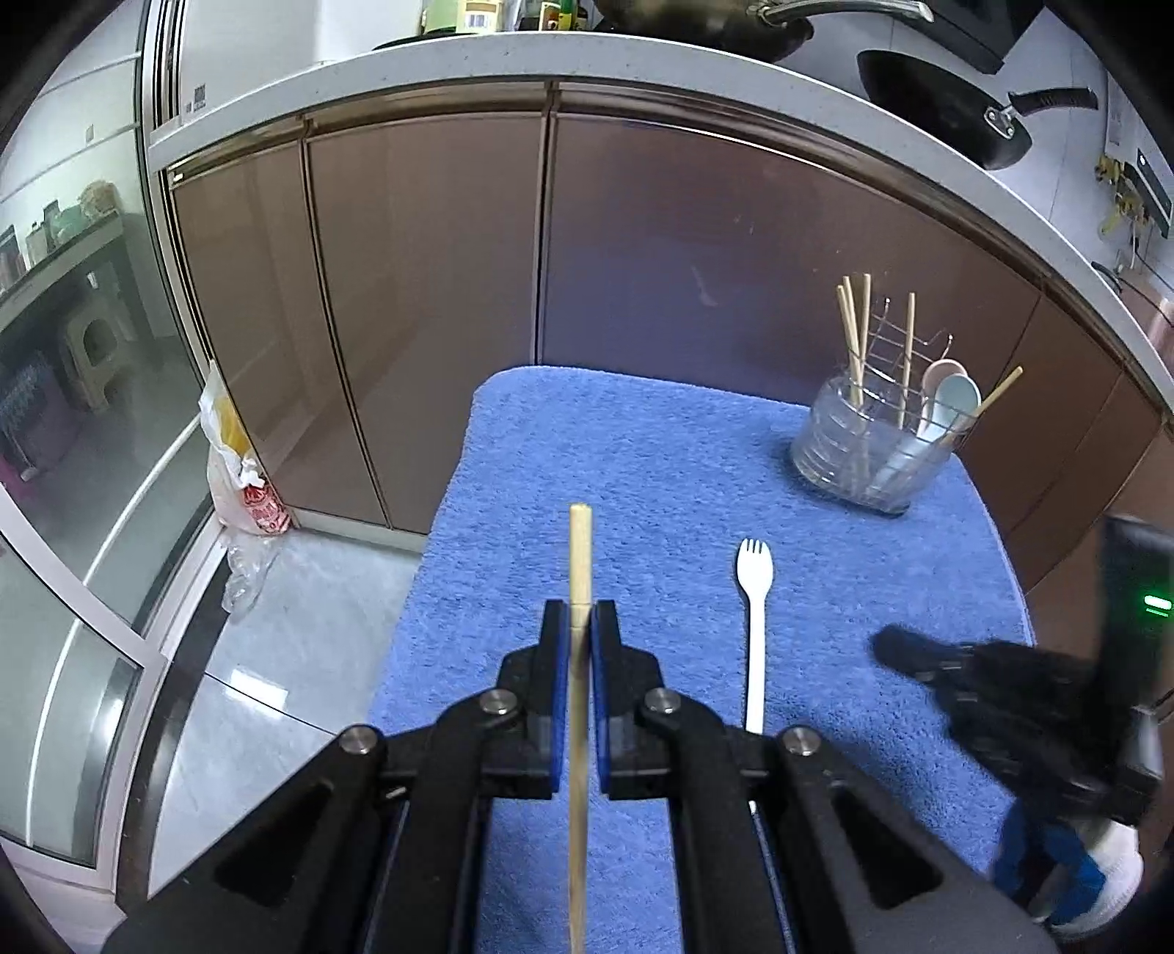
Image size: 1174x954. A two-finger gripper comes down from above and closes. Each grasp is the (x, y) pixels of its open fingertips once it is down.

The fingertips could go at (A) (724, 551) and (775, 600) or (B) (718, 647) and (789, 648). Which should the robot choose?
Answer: A

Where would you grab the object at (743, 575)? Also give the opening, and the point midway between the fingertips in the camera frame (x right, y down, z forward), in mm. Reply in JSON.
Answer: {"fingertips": [[710, 569], [785, 595]], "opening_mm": 59, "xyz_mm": [118, 62, 297]}

